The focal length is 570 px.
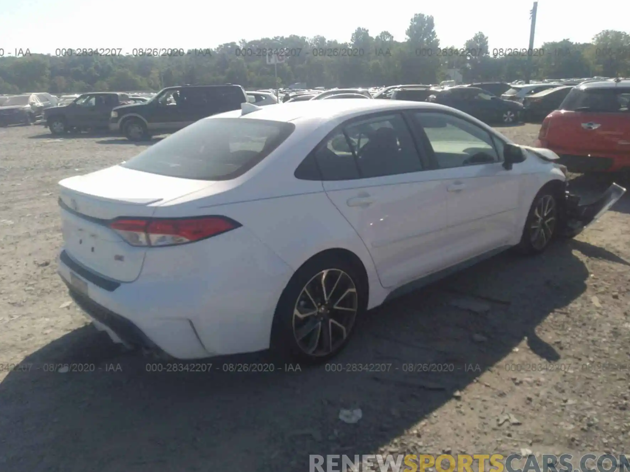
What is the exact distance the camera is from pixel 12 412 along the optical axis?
331cm

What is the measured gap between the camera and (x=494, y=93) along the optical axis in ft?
90.3

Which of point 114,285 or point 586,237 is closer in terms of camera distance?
point 114,285

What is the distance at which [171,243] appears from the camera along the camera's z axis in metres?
2.97

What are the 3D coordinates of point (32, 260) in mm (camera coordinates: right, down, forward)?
(-2895, 248, 5852)

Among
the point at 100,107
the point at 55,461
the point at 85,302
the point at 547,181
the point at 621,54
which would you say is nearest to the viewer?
the point at 55,461

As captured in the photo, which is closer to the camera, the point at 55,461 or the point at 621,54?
the point at 55,461

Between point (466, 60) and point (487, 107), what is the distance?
4284cm

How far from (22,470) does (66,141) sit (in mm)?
19466

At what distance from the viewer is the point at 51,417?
3.25 m

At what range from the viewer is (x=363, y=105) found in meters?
4.14

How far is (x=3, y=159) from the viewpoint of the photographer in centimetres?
1446

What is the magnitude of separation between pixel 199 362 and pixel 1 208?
5.94m

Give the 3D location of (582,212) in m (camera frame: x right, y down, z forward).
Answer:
(2.92, -0.25, 6.19)

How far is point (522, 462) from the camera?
9.21 ft

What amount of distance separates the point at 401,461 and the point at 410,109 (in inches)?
102

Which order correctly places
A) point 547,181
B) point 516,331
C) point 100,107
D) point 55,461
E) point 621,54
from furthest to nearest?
point 621,54 → point 100,107 → point 547,181 → point 516,331 → point 55,461

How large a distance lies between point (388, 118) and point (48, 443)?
3.00 metres

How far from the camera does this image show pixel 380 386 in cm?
349

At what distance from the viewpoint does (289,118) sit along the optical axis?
3.83 m

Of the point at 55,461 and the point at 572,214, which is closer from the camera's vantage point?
the point at 55,461

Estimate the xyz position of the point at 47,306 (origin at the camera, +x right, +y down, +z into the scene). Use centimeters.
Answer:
(-221, 59, 471)

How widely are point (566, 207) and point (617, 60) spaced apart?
179 ft
